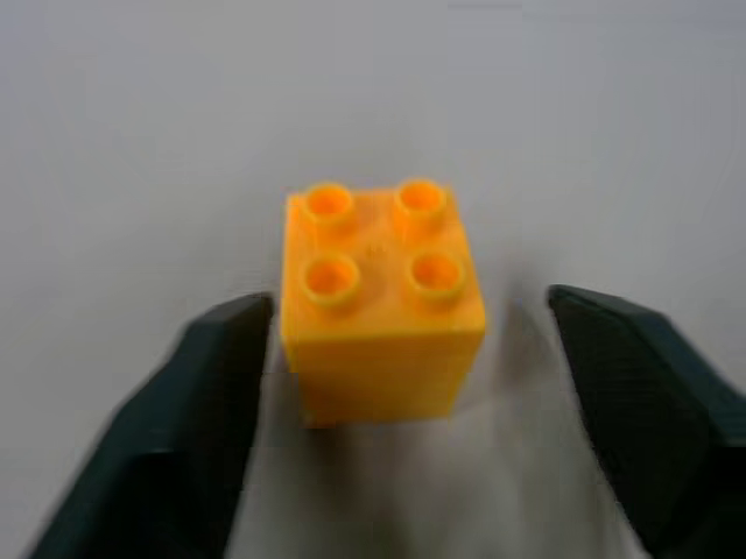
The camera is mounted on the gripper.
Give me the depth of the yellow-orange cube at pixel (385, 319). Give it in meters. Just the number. 0.075
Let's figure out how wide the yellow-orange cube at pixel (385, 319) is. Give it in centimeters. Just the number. 3.4
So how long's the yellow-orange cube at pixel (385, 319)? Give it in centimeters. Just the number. 5.0
